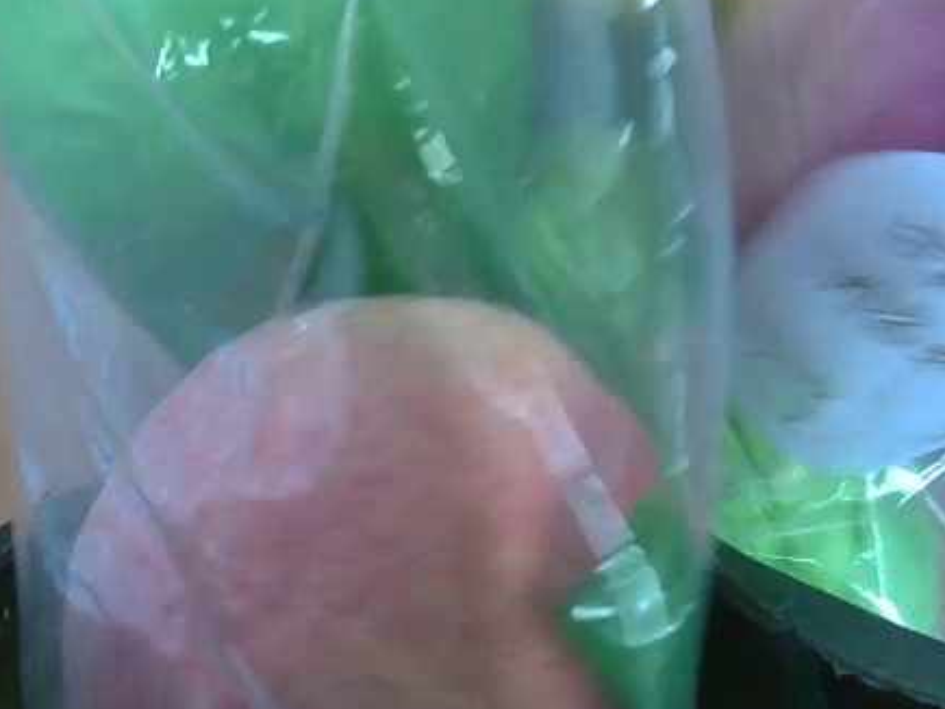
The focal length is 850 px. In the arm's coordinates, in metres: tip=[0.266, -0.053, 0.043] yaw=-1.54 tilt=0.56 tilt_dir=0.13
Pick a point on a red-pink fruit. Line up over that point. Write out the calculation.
Red-pink fruit: at (329, 686)
Going straight down, the gripper lands at: (360, 508)
Error right in the image ≈ 0.004 m
Error up in the image ≈ 0.011 m (measured in the arm's xy plane; from this camera angle, the point appears below the landing spot)
Image right, in the arm's axes = (cos(yaw), sin(yaw)) = (cos(-1.54), sin(-1.54)) = (0.031, -1.000)
Image up, in the arm's axes = (-sin(yaw), cos(yaw)) = (1.000, 0.031)
Move = error right × image right + error up × image up = 0.004 × (0.031, -1.000) + 0.011 × (1.000, 0.031) = (0.011, -0.004) m
Goal = tip + move = (0.266, -0.053) + (0.011, -0.004) = (0.277, -0.057) m
Distance to move = √(0.011² + (-0.004)²) = 0.012 m
Already lined up (within 0.02 m)? 0.012 < 0.02, so yes
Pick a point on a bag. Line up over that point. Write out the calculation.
Bag: at (372, 653)
Going straight down, the gripper lands at: (360, 508)
Error right in the image ≈ 0.008 m
Error up in the image ≈ 0.014 m (measured in the arm's xy plane; from this camera angle, the point appears below the landing spot)
Image right, in the arm's axes = (cos(yaw), sin(yaw)) = (cos(-1.54), sin(-1.54)) = (0.031, -1.000)
Image up, in the arm's axes = (-sin(yaw), cos(yaw)) = (1.000, 0.031)
Move = error right × image right + error up × image up = 0.008 × (0.031, -1.000) + 0.014 × (1.000, 0.031) = (0.014, -0.008) m
Goal = tip + move = (0.266, -0.053) + (0.014, -0.008) = (0.280, -0.061) m
Distance to move = √(0.014² + (-0.008)²) = 0.016 m
Already lined up (within 0.02 m)? 0.016 < 0.02, so yes
